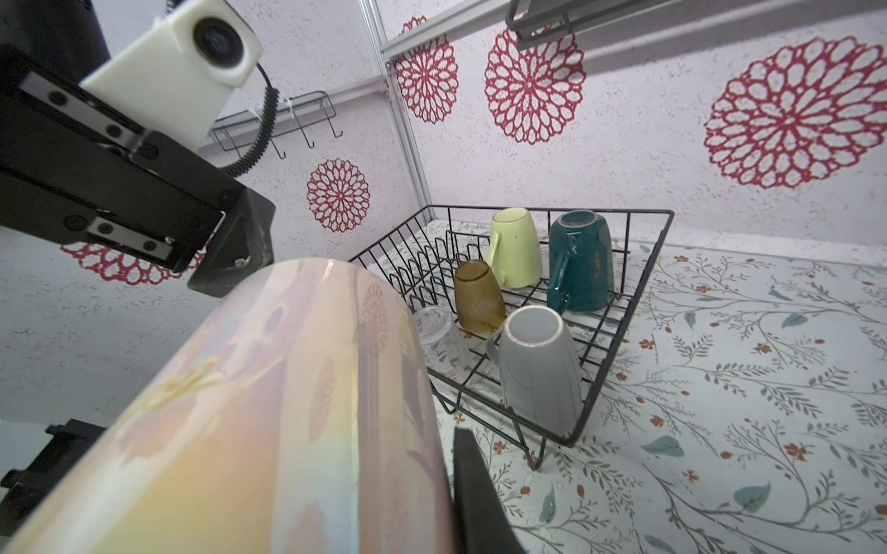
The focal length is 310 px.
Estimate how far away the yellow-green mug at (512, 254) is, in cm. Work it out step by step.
True size ~ 12.2 cm
Endpoints: (505, 209), (518, 288)
Size in pixels = sqrt((518 - 505)**2 + (288 - 209)**2) = 80 px
Distance = focal length * true size / size in pixels = 310 * 12.2 / 80 = 47.3 cm
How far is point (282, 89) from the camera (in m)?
0.66
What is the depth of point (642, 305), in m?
0.44
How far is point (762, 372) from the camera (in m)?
0.32
